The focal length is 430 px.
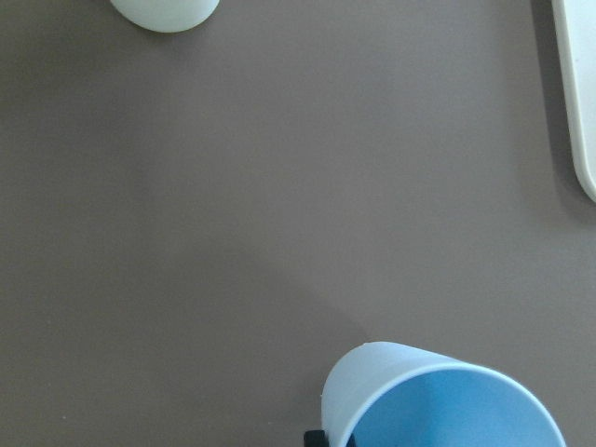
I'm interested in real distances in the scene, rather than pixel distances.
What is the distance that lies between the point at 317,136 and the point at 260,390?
134mm

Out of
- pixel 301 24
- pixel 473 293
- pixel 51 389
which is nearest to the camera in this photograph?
pixel 51 389

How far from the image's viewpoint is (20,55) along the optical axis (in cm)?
19.7

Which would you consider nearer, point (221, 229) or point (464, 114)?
point (221, 229)

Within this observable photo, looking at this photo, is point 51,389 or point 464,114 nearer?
point 51,389

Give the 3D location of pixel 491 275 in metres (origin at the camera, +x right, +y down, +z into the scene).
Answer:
(0.110, 0.028, 0.248)

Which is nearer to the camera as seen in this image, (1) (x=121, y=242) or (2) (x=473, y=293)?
(1) (x=121, y=242)

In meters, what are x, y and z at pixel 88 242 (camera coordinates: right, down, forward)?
(-0.099, 0.008, 0.203)

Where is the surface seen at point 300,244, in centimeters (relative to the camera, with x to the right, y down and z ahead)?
(0.1, 1.0, 22.5)

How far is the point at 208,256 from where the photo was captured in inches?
8.44

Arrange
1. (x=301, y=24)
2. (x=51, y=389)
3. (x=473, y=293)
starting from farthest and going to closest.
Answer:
1. (x=473, y=293)
2. (x=301, y=24)
3. (x=51, y=389)

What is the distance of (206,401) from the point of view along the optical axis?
0.214 metres

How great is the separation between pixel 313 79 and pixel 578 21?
0.172m

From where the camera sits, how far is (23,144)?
0.647 ft

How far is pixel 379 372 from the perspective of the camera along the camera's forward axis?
7.71 inches

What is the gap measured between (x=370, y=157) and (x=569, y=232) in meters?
0.134

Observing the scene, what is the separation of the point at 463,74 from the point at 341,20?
0.076 metres

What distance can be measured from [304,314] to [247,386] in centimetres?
4.6

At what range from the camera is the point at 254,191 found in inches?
8.65

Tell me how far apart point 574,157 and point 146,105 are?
0.803ft

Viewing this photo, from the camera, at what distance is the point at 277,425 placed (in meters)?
0.221

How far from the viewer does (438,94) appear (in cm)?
24.2

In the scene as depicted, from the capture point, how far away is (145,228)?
0.208m
